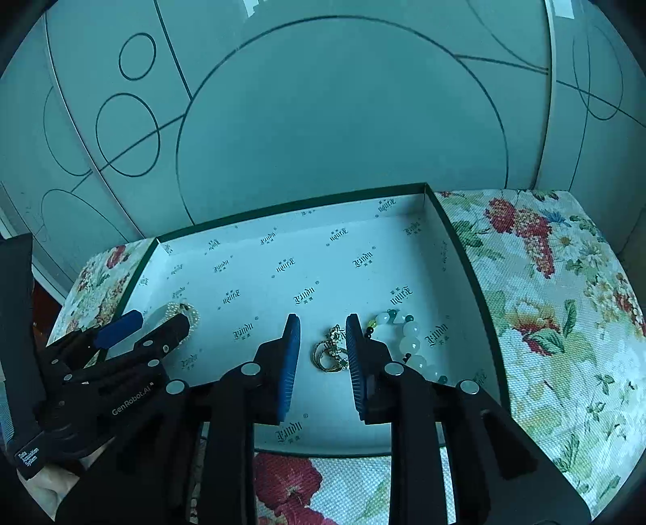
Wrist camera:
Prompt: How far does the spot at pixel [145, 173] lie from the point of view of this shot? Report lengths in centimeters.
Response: 30.7 cm

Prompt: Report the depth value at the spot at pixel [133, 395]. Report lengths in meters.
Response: 0.082 m

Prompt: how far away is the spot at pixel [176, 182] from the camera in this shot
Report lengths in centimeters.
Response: 32.2 cm

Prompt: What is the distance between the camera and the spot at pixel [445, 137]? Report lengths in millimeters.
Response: 251 mm

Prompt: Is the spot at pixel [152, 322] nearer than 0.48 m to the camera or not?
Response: yes

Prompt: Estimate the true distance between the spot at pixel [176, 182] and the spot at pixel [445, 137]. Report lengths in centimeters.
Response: 38.4 cm

